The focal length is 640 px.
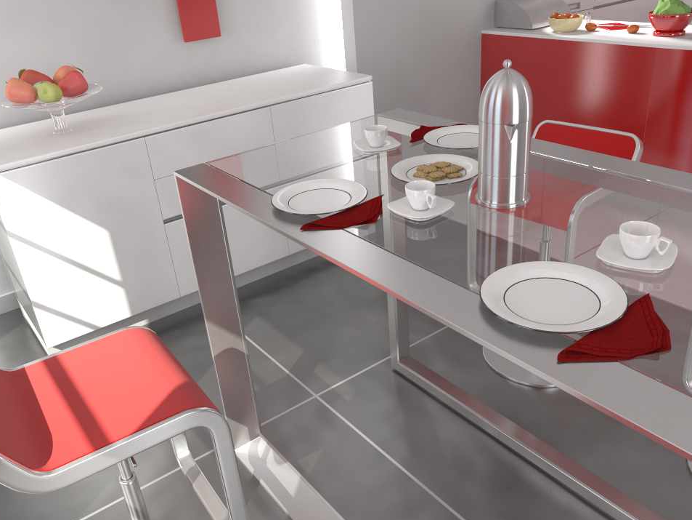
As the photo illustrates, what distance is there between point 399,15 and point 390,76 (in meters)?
0.35

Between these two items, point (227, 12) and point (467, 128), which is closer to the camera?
point (467, 128)

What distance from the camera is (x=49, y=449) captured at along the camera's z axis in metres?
1.16

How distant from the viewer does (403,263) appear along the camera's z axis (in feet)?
3.76

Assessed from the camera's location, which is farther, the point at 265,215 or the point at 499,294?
the point at 265,215

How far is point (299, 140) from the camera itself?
1.88 meters

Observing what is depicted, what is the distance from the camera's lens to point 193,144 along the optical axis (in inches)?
109

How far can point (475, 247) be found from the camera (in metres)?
1.18

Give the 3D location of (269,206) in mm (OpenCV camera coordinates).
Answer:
(-172, -118, 1439)

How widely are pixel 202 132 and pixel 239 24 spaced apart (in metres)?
0.97

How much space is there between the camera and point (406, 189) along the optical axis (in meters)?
1.32

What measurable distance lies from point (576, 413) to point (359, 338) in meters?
0.91

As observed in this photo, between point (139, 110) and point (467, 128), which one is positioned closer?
point (467, 128)

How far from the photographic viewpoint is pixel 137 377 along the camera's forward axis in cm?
134

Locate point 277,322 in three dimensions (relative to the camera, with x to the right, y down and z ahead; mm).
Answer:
(-307, 281, 2888)

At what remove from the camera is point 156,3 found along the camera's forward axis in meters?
3.15

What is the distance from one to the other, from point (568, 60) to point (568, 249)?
3.03 meters

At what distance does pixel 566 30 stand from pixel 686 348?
3.46 meters

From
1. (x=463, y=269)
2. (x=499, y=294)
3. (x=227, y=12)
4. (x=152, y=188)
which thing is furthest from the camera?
(x=227, y=12)

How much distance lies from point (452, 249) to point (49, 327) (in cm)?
206

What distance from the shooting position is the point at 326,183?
1514mm

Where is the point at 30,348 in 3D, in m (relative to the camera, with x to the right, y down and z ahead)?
(-1.41, 0.40, 2.85)

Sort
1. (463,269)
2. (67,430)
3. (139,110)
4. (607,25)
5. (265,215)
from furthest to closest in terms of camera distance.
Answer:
(607,25) → (139,110) → (265,215) → (67,430) → (463,269)
